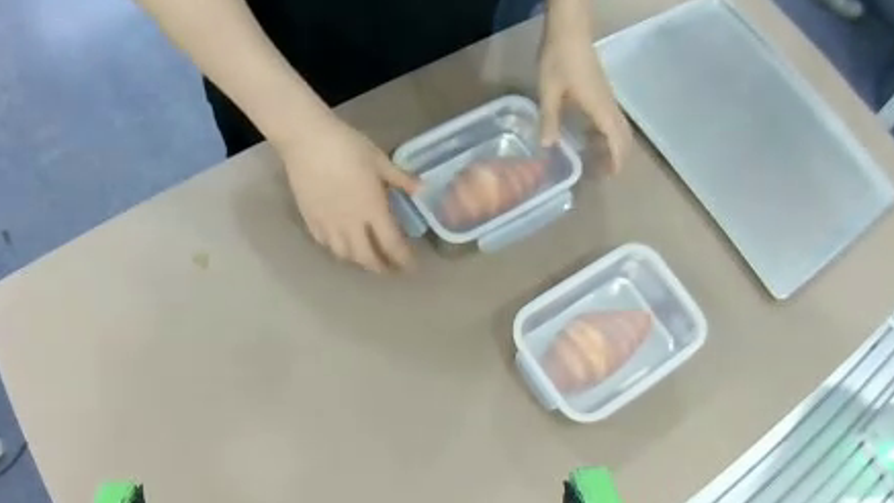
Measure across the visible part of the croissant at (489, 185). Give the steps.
True span ≈ 5.8 cm
Edges: (479, 164), (502, 211)
Span in the image = √((502 − 479)² + (211 − 164)²) = 52 px
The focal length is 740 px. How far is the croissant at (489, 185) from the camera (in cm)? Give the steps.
Distance from the camera = focal length × true span ÷ span in the image = 740 × 5.8 ÷ 52 = 82.5 cm
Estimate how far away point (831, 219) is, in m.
0.828
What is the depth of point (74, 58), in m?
2.011
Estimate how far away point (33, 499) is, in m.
1.565
